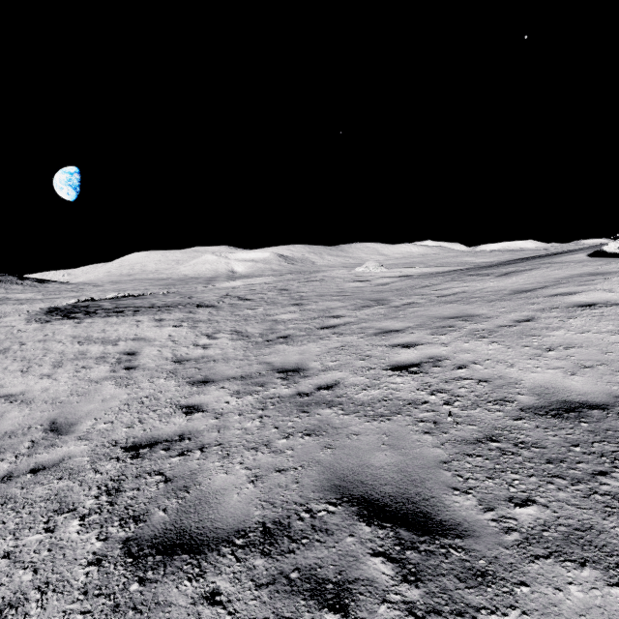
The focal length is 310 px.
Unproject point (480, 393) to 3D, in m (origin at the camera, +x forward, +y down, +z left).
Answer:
(4.03, 1.09, -2.22)

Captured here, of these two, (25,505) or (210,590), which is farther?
(25,505)

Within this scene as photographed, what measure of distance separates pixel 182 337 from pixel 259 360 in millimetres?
4256

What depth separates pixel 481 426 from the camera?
335 centimetres

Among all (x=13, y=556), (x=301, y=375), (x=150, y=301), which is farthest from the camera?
(x=150, y=301)

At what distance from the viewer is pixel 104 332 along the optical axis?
12.1 metres

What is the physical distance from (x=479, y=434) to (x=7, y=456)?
656 cm

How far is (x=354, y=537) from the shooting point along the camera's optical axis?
219 cm

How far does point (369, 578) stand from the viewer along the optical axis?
1875 mm

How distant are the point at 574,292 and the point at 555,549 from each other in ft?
23.4

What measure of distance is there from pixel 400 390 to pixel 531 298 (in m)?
5.16

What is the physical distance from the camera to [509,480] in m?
2.50

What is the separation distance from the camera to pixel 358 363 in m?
5.84

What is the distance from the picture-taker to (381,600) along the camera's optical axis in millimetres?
1744

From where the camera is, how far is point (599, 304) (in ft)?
19.9

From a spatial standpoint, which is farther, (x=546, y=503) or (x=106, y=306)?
(x=106, y=306)

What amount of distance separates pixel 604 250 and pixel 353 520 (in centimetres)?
1200

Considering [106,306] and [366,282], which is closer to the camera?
[366,282]

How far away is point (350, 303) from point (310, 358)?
17.0 ft

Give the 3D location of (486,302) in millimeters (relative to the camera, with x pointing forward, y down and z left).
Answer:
(8062, -189, -4598)

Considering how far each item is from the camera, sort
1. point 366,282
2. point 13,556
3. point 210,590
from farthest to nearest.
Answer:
point 366,282 > point 13,556 > point 210,590

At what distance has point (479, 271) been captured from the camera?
12742 millimetres

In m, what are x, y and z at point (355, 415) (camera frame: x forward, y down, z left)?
(4.05, 1.39, -0.60)
